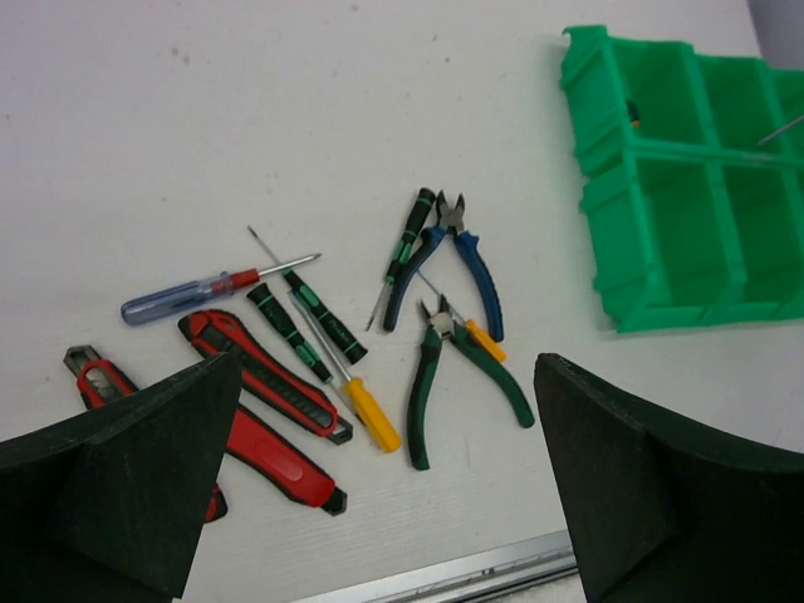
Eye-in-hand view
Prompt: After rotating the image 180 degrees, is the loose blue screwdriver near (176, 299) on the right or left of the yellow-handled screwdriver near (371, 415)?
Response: right

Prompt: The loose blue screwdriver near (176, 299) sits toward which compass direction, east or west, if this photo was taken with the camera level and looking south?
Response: east

